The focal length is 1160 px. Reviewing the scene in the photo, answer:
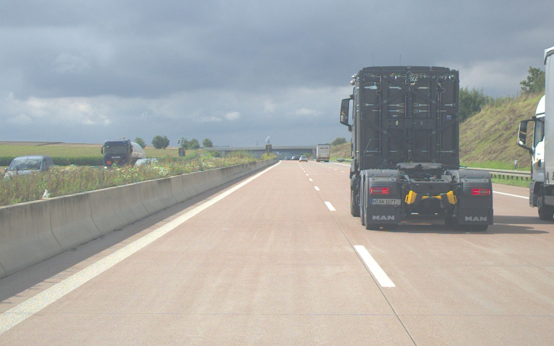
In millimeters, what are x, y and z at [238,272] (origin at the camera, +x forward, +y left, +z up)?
(14974, 494, -1272)

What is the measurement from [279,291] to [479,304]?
7.41 ft

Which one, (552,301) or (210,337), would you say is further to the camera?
(552,301)

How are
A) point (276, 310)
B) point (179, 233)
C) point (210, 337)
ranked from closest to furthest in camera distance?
point (210, 337)
point (276, 310)
point (179, 233)

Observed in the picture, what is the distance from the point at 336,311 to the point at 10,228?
16.7 feet

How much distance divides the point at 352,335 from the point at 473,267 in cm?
637

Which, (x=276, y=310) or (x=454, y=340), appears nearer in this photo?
(x=454, y=340)

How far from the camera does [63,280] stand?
13994 mm

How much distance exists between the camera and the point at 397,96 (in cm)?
2589

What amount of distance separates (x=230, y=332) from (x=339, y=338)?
37.6 inches

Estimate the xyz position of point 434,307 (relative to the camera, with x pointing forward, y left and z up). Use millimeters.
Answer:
(11746, -1597, -1357)

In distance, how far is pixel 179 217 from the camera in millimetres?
27156

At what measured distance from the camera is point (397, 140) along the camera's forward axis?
25.8 meters

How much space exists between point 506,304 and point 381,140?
14.2 metres

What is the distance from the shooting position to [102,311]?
1104 cm

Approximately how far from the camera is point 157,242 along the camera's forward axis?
19.8 m

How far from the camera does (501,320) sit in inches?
425

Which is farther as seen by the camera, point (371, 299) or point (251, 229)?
point (251, 229)

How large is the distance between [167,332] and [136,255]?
7355mm

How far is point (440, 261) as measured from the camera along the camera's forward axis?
54.4ft

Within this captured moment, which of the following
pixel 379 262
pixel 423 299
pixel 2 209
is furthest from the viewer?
pixel 379 262

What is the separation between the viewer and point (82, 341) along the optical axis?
9.47 m

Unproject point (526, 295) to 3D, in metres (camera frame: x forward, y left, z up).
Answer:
(12.75, -2.75, -1.34)
